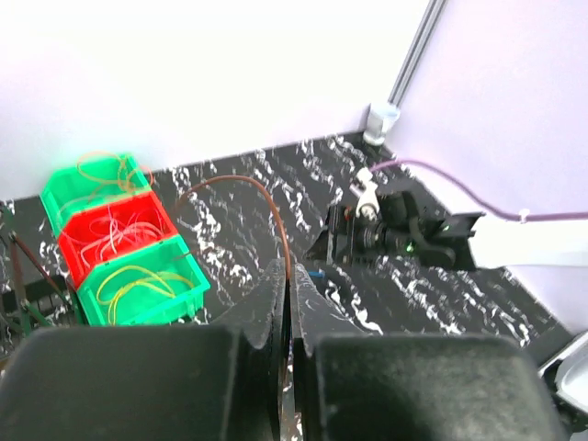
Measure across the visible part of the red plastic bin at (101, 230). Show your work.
Actual span ≈ 18.0 cm
Edge pixels: (65, 257), (161, 205)
Span in the image = √((161 - 65)² + (257 - 205)²) = 109 px
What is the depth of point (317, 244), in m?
0.616
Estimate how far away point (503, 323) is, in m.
0.731
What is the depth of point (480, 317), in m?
0.730
